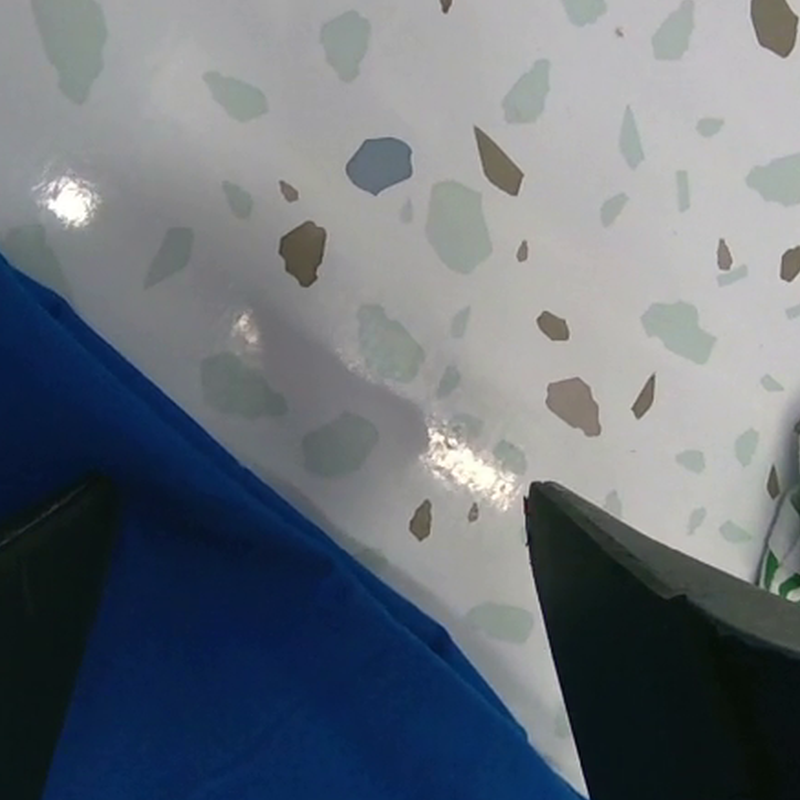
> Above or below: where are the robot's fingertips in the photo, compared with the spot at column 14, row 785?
above
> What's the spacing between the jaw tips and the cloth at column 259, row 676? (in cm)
4.8 cm
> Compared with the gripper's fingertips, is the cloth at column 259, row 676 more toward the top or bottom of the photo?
bottom
